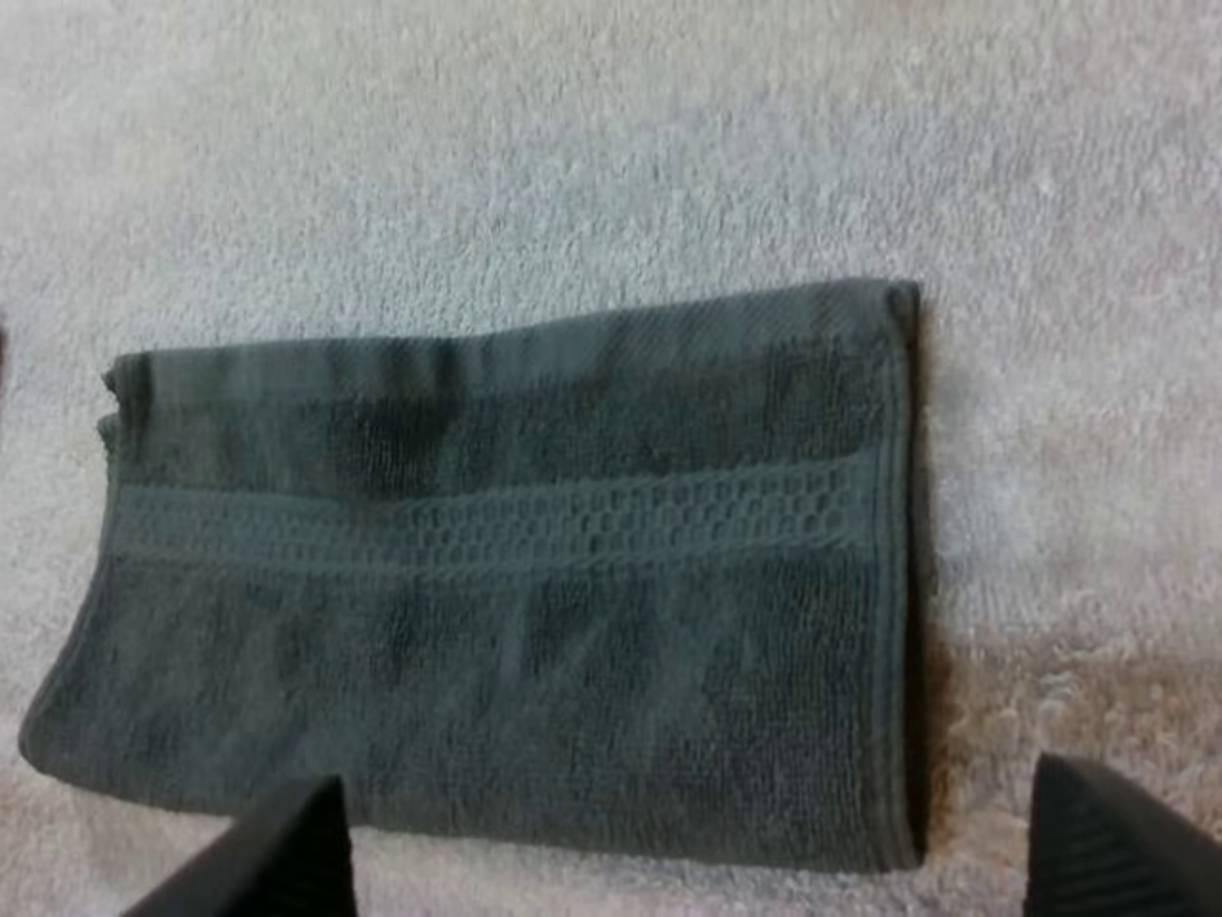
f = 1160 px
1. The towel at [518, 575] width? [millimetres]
149 mm.
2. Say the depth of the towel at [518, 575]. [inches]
13.3 in.
